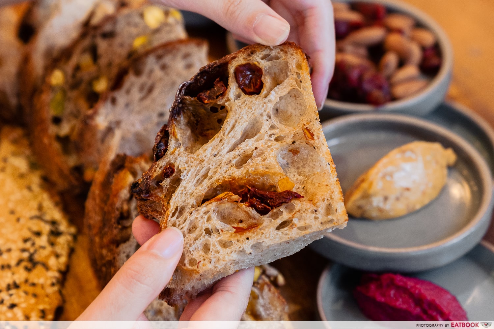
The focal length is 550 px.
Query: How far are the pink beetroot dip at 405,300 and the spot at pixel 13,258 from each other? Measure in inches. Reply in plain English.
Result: From the pink beetroot dip at 405,300 to the spot at pixel 13,258 it is 8.0 in.
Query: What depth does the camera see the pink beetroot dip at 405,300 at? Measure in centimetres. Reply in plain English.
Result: Seen from the camera, the pink beetroot dip at 405,300 lies at a depth of 26.9 cm.
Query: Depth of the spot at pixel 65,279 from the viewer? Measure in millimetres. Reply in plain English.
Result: Measured from the camera, the spot at pixel 65,279 is 300 mm away.
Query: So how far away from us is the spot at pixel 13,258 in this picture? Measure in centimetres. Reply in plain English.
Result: The spot at pixel 13,258 appears at a camera distance of 29.2 cm.
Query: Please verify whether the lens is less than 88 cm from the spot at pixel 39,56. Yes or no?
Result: yes
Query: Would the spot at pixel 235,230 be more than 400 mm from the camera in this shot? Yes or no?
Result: no
